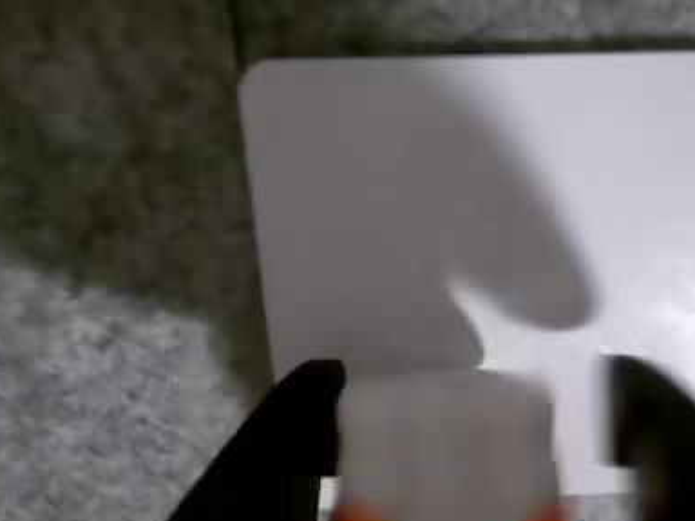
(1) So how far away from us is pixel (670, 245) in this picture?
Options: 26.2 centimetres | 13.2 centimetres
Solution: 13.2 centimetres
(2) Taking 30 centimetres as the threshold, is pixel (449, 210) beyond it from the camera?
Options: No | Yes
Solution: No
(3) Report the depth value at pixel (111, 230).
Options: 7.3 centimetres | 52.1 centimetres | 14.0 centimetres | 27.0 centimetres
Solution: 14.0 centimetres
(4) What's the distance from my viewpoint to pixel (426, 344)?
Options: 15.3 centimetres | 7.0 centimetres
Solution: 15.3 centimetres
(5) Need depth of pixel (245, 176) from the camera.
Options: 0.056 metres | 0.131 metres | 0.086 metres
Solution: 0.131 metres
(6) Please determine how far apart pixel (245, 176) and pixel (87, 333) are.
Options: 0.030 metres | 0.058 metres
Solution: 0.058 metres
